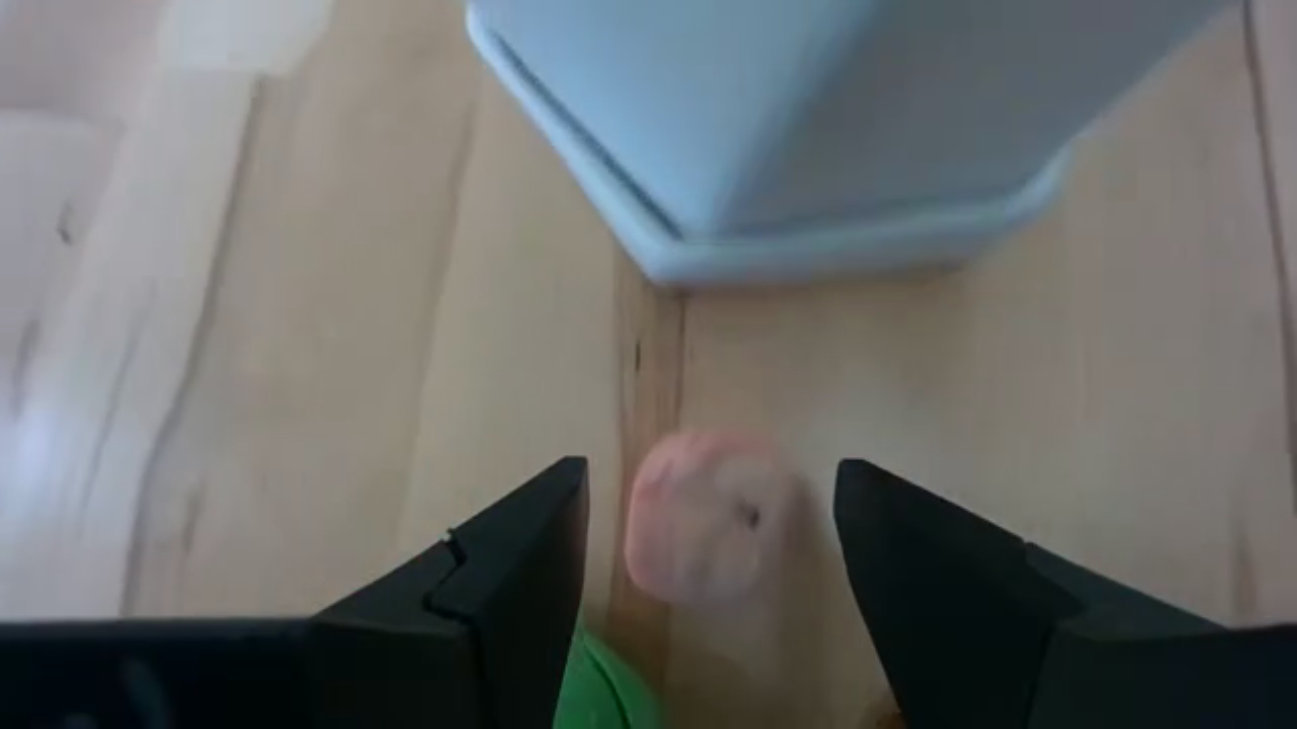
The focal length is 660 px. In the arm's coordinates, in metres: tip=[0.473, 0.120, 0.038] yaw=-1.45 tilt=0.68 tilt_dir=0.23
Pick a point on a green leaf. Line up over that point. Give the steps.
Green leaf: pixel (608, 687)
Going straight down, the gripper lands at: (714, 488)
Offset right in the image ≈ -0.019 m
Offset up in the image ≈ -0.032 m
Image right, in the arm's axes = (cos(yaw), sin(yaw)) = (cos(-1.45), sin(-1.45)) = (0.121, -0.993)
Image up, in the arm's axes = (-sin(yaw), cos(yaw)) = (0.993, 0.121)
Move = offset right × image right + offset up × image up = -0.019 × (0.121, -0.993) + (-0.032) × (0.993, 0.121) = (-0.034, 0.015) m
Target = tip + move = (0.473, 0.120) + (-0.034, 0.015) = (0.439, 0.135) m
Length of the move = √((-0.034)² + 0.015²) = 0.037 m
Lined up already (within 0.02 m)? 0.037 ≥ 0.02, so no
